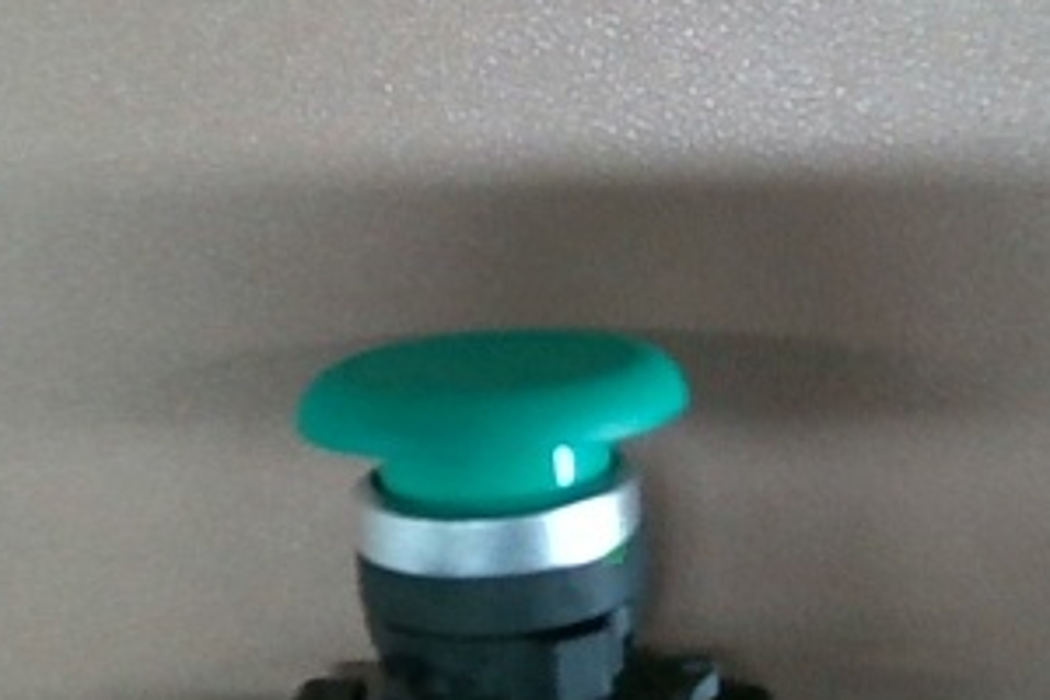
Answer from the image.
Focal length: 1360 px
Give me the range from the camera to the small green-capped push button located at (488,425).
Approximately 5.0 in
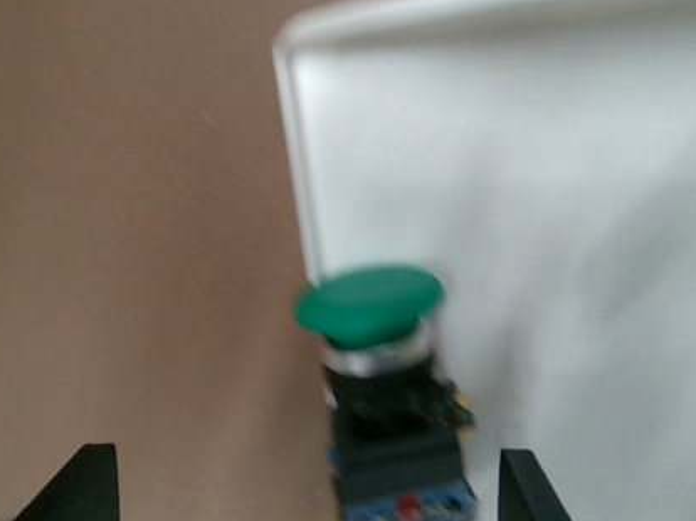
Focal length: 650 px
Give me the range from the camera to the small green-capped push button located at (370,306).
Approximately 7.8 in
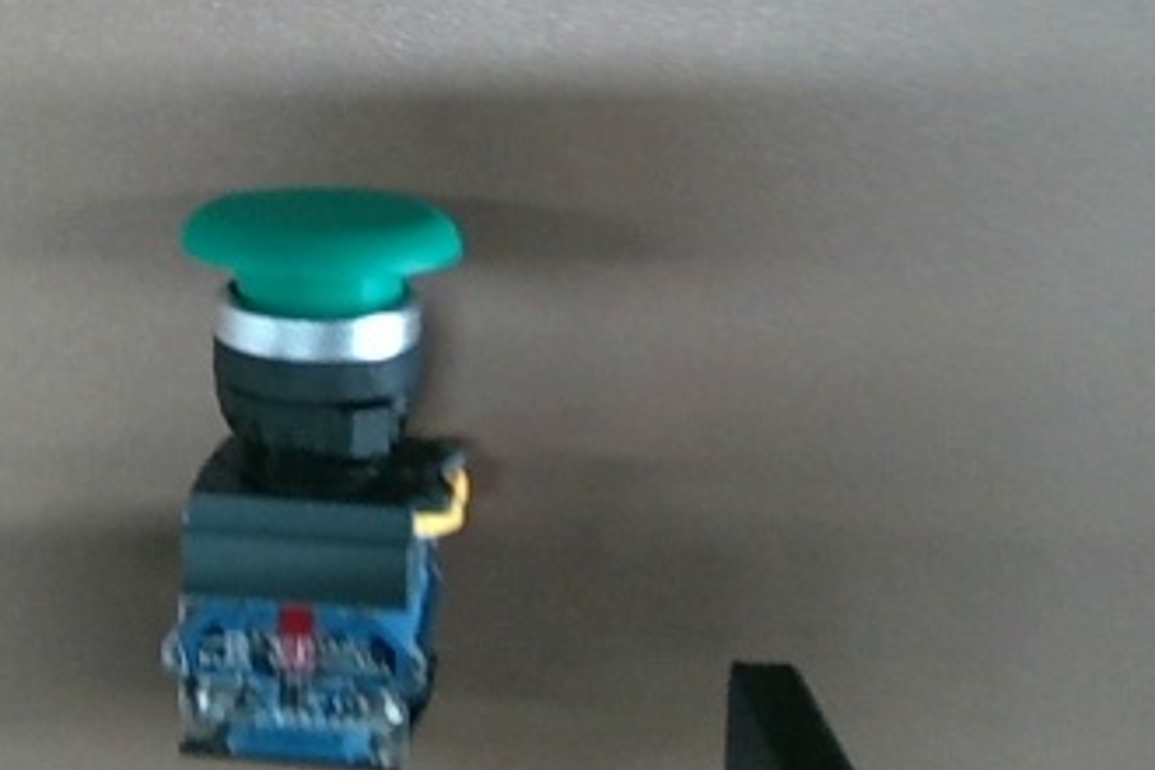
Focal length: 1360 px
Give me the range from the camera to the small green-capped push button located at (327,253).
Approximately 7.0 in
